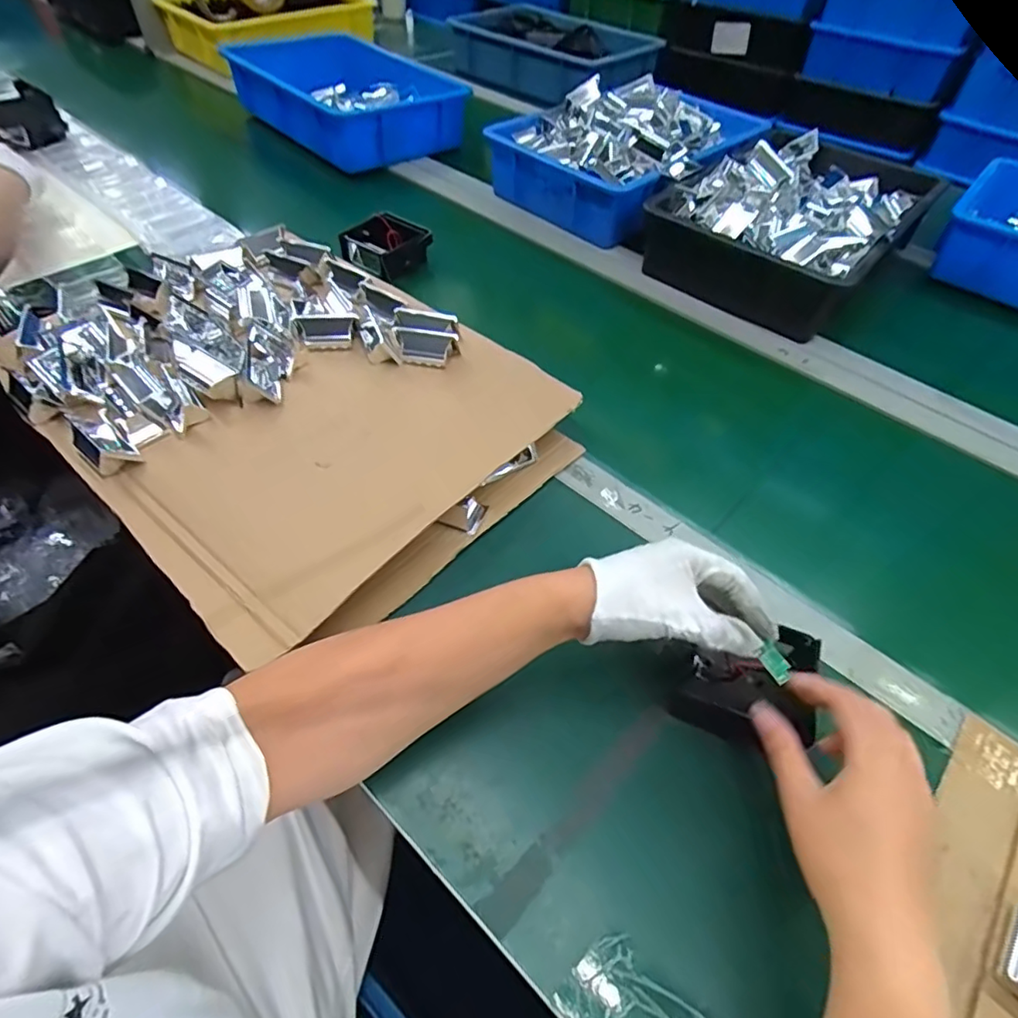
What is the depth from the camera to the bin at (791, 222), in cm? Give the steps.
Edge pixels: (643, 271), (942, 184)
Real size across the view ≈ 43.7 cm
Size in pixels = √((942 - 643)² + (271 - 184)²) = 311 px
Focal length ≈ 580 px
Distance from the camera = focal length × real size / size in pixels = 580 × 43.7 / 311 = 81.5 cm
